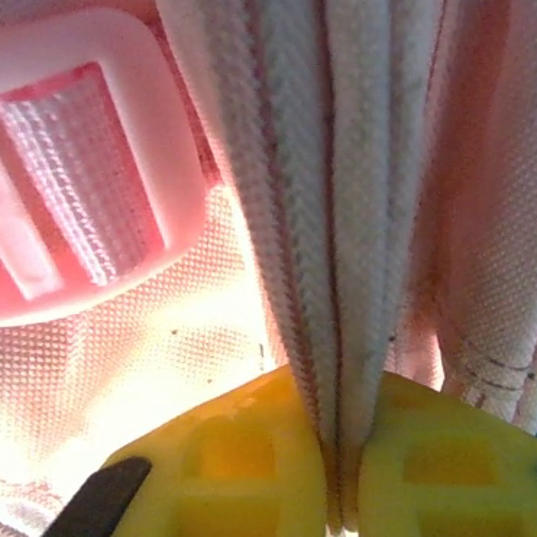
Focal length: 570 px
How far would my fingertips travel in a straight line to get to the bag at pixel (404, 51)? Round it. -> 6 centimeters from the fingertips.
